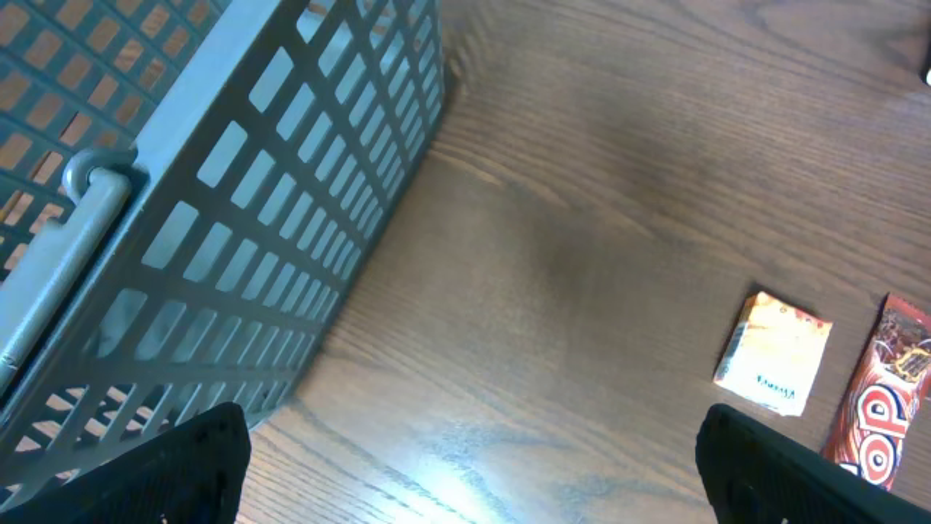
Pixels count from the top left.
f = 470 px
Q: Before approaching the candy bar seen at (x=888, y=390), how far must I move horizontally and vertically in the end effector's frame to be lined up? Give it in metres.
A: 0.290 metres to the right, 0.150 metres down
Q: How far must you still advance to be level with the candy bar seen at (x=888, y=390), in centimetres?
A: 18.1 centimetres
